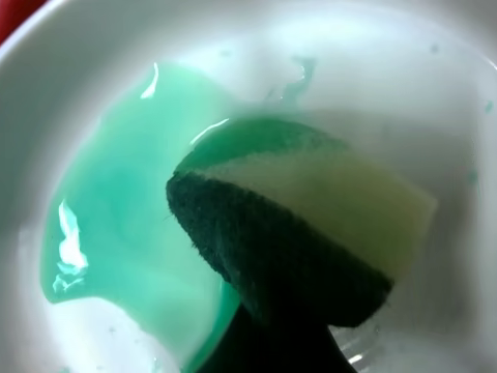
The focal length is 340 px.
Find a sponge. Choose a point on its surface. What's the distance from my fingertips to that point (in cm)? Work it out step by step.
Where the fingertips would meet: pixel (276, 306), depth ~ 9.5 cm
Sponge: pixel (342, 221), depth ~ 10.1 cm
Ahead = object depth - fingertip depth = 10.1 - 9.5 = 0.6 cm
Right of the fingertips ~ 2.0 cm
Down from the fingertips ~ -2.4 cm
Total distance = sqrt(ahead**2 + right**2 + down**2) = sqrt(0.6**2 + 2.0**2 + (-2.4)**2) = 3.2 cm
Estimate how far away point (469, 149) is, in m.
0.101
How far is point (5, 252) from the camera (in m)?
0.093
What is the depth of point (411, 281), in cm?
10.9
